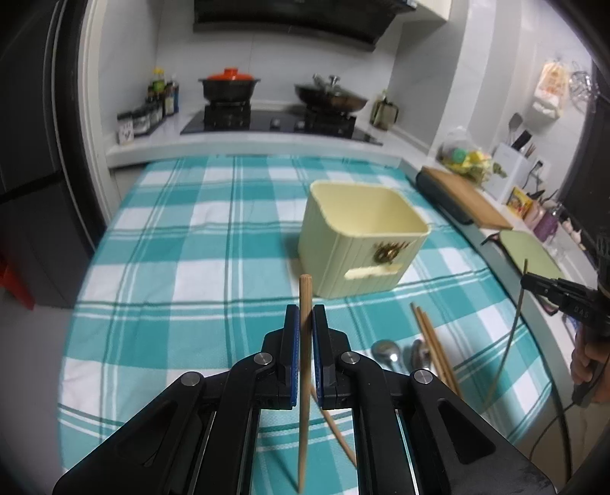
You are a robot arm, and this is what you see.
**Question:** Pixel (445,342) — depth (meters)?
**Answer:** 0.304

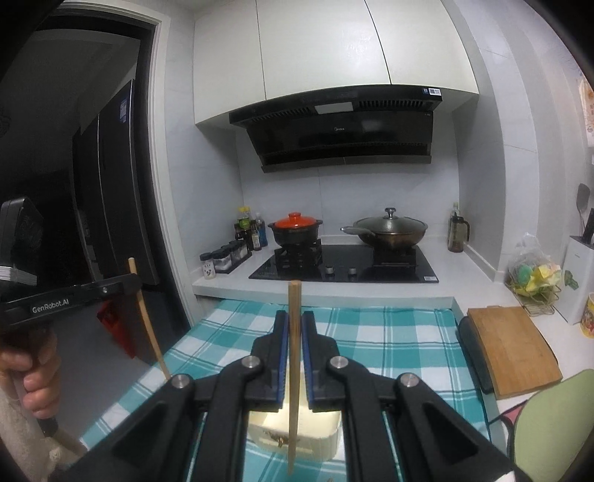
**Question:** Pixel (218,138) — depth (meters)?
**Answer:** 1.060

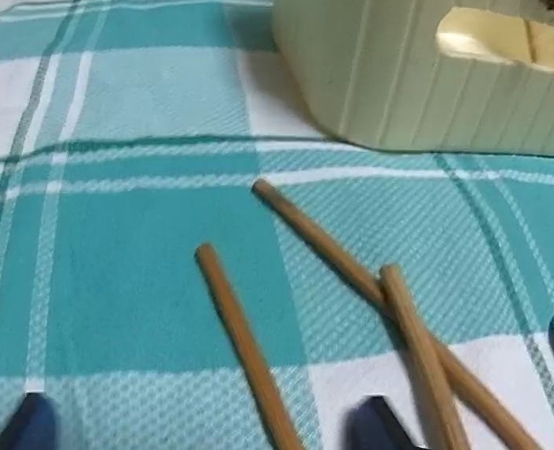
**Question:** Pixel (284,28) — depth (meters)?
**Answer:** 0.227

